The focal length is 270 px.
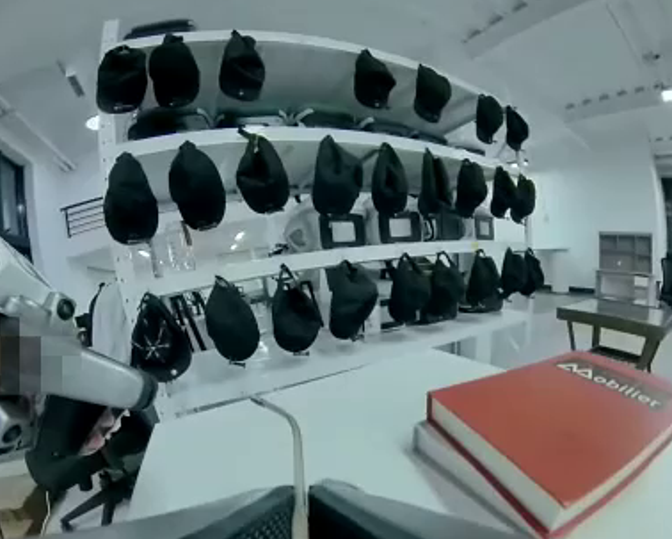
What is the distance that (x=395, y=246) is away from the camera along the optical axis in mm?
1026

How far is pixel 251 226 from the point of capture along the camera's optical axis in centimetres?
589.0

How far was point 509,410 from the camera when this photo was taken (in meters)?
0.190

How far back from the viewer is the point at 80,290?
15.460ft

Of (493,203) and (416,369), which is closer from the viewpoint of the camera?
(416,369)

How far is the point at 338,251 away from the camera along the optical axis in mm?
927

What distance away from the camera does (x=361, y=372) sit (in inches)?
19.41

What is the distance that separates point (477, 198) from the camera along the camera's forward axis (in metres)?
1.165

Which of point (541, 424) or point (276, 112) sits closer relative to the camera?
point (541, 424)

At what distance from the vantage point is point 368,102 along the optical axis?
40.13 inches

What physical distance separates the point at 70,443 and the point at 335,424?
0.297 m

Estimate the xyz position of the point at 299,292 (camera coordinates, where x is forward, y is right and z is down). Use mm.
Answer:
(805, -109, 67)

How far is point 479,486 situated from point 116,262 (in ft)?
2.908

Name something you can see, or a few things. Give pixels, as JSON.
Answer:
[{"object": "red book", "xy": [566, 422]}]

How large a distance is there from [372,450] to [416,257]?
89.9cm

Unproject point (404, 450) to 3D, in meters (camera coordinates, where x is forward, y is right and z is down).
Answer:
(0.245, 0.080, 0.192)

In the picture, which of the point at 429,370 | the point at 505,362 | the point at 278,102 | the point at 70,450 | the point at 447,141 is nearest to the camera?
the point at 70,450

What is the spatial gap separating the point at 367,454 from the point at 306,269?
678 millimetres
